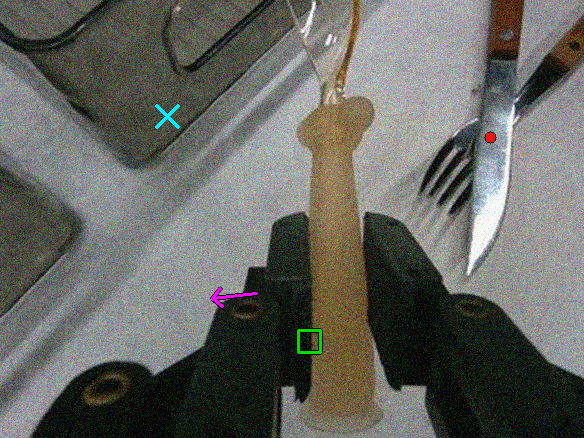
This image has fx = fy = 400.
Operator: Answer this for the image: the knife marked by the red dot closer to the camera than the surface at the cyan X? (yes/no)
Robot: no
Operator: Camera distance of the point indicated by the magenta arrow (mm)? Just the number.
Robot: 157
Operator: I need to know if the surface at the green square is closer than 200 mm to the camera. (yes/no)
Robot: yes
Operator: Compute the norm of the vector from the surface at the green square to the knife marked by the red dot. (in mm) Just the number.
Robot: 146
